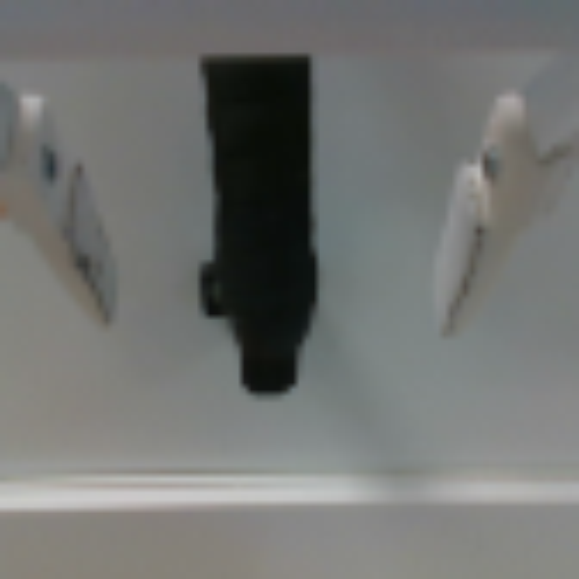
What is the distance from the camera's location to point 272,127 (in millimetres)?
194

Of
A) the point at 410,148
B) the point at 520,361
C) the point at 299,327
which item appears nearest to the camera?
the point at 299,327

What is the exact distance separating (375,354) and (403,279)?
39mm

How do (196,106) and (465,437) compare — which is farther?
(465,437)

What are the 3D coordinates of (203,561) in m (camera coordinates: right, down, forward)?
(-0.045, 0.133, 0.356)

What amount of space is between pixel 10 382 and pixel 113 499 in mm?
75

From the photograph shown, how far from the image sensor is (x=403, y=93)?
9.90 inches

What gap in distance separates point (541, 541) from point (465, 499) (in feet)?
0.144

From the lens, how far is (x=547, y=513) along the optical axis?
1.135 feet

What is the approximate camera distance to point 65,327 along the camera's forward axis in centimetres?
30.3

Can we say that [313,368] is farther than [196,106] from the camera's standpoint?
Yes

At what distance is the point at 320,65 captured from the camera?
248 millimetres

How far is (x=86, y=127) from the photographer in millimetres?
257

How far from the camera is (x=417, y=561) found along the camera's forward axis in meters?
0.356

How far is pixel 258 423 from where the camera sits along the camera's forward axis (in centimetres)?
33.1

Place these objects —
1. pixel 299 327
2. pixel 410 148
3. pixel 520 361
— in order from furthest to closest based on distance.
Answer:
pixel 520 361 > pixel 410 148 > pixel 299 327

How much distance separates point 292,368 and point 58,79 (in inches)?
4.98

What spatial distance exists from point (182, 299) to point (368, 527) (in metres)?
0.146

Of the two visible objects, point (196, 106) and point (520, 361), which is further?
point (520, 361)

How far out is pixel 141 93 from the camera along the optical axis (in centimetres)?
25.1

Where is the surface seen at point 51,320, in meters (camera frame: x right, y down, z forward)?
(-0.101, 0.012, 0.301)

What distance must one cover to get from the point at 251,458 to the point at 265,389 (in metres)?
0.111

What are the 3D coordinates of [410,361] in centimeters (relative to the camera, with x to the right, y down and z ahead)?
(4.9, 3.1, 31.3)
